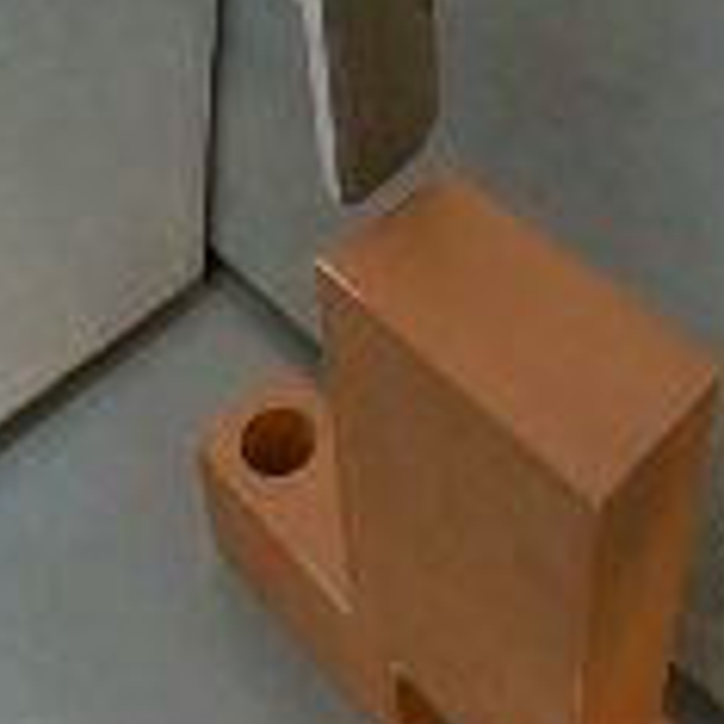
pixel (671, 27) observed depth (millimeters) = 241
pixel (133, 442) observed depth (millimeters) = 291
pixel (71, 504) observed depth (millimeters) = 278
